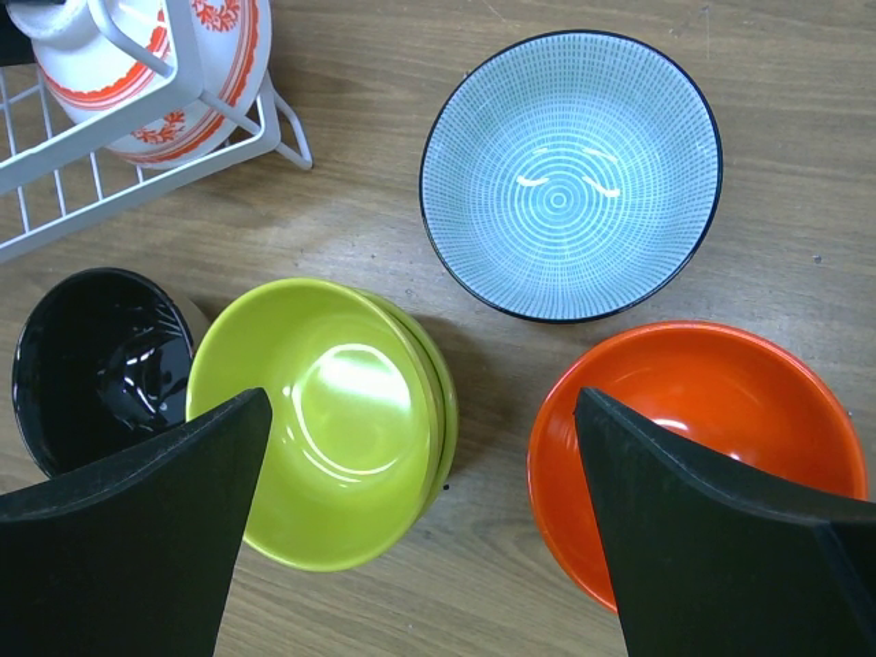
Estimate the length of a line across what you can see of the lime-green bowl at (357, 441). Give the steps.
True size: about 11.0 cm
Opposite edges: (257, 289), (382, 552)
Size in the image = sqrt((382 - 257)^2 + (552 - 289)^2) = 291 px
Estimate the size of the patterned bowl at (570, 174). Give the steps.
True size: about 11.1 cm
Opposite edges: (420, 176), (720, 176)
Size in the image = 720 - 420 = 300 px
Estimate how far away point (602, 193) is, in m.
0.240
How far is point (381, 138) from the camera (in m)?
0.286
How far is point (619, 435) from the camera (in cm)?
11.2
